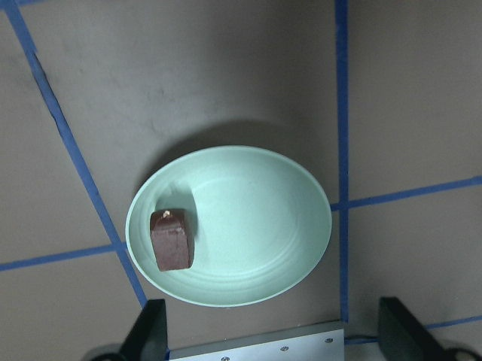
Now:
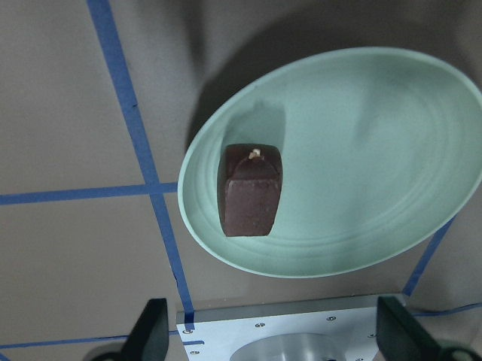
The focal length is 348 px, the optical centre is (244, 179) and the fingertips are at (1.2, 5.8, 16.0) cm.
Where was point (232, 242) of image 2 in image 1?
[178, 281]
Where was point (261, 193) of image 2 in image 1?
[174, 238]
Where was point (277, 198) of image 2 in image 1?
[186, 241]
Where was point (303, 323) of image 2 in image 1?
[262, 356]
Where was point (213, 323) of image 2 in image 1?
[186, 358]
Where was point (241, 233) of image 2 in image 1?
[170, 268]
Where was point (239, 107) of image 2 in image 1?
[158, 186]
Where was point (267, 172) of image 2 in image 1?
[175, 224]
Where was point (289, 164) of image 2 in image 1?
[203, 220]
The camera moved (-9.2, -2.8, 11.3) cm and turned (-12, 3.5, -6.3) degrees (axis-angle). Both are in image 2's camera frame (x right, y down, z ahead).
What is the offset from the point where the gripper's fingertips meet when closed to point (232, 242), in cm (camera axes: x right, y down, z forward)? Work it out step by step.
Match in image 1: (178, 281)
Lens distortion: small
Without the rotation = (178, 281) rotated by (12, -3.5, 6.3) degrees = (152, 198)
Shift in x = 152 − 232 = -80 px
Pixels from centre = 152 − 244 = -92 px
Depth = (focal length × move right − pixels from centre × move ahead) / shift = (348 × (-9.2) − (-92) × 11.3) / (-80) = (-3201.6 − (-1039.6)) / (-80) = -2162 / (-80) = 27.0 cm
Right of the camera = (x − centre x) × depth / focal length = (232 − 244) × 27.0 / 348 = -0.9 cm
Down from the camera = (y − centre y) × depth / focal length = (242 − 179) × 27.0 / 348 = 4.9 cm
Offset = (right, down, depth) − fingertips = (-0.9, 4.9, 27.0) − (1.2, 5.8, 16.0) = (-2.1, -0.9, 11.0) cm
Would the fingertips close on that exact spot? no
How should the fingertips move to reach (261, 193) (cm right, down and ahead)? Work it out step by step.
Match in image 1: (174, 238)
Lens distortion: small
Without the rotation = (174, 238) rotated by (12, -3.5, 6.3) degrees = (150, 156)
Shift in x = 150 − 261 = -111 px
Pixels from centre = 150 − 244 = -94 px
Depth = (focal length × move right − pixels from centre × move ahead) / shift = (348 × (-9.2) − (-94) × 11.3) / (-111) = (-3201.6 − (-1062.2)) / (-111) = -2139.4 / (-111) = 19.3 cm
Right of the camera = (x − centre x) × depth / focal length = (261 − 244) × 19.3 / 348 = 0.9 cm
Down from the camera = (y − centre y) × depth / focal length = (193 − 179) × 19.3 / 348 = 0.8 cm
Offset = (right, down, depth) − fingertips = (0.9, 0.8, 19.3) − (1.2, 5.8, 16.0) = (-0.3, -5.0, 3.3) cm
Would the fingertips close on that exact spot? no
